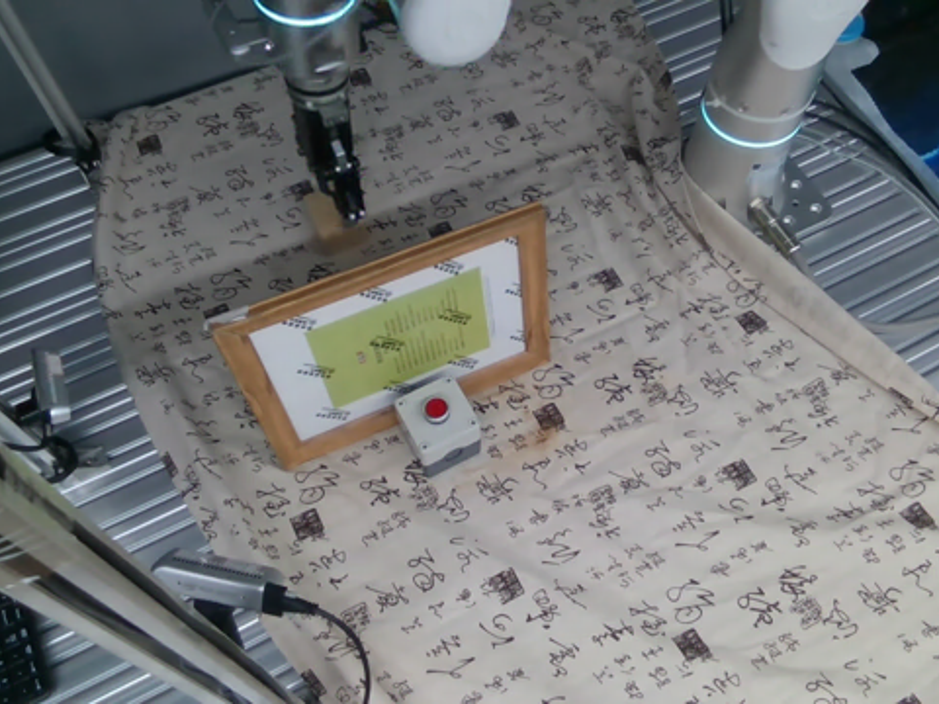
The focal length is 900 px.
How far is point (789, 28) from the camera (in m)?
0.92
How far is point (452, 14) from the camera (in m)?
0.78
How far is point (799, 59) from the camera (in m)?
0.96
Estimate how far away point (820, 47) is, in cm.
95.7
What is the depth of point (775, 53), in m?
0.95
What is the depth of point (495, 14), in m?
0.80
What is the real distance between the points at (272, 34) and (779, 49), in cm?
51.9
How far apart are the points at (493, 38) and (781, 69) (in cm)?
34.3
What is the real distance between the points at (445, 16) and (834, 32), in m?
0.42
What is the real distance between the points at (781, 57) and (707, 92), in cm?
13.3
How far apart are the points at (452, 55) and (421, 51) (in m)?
0.03
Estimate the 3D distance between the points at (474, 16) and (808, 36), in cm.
36.8
